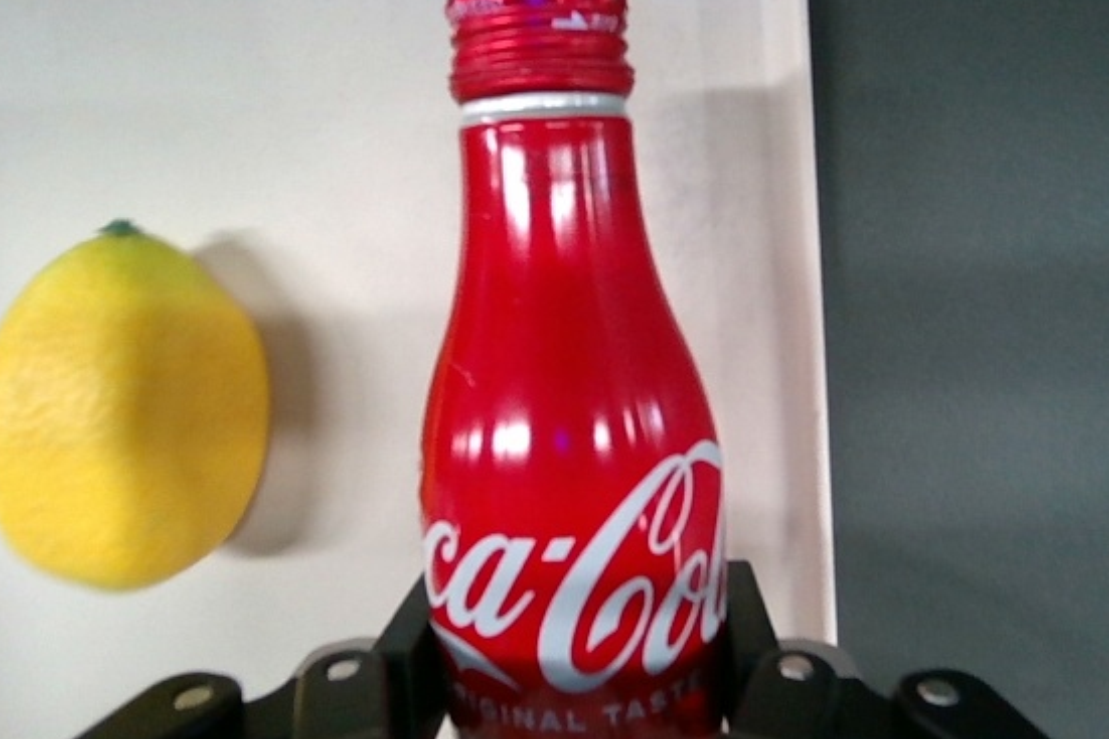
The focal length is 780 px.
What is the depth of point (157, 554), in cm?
17.3
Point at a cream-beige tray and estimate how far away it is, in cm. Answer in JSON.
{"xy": [278, 89], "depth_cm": 20.2}
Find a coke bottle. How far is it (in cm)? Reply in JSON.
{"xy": [566, 474], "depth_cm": 10.1}
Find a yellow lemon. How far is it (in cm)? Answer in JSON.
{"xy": [121, 407], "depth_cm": 16.0}
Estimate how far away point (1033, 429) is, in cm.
19.4
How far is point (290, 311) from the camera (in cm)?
20.9
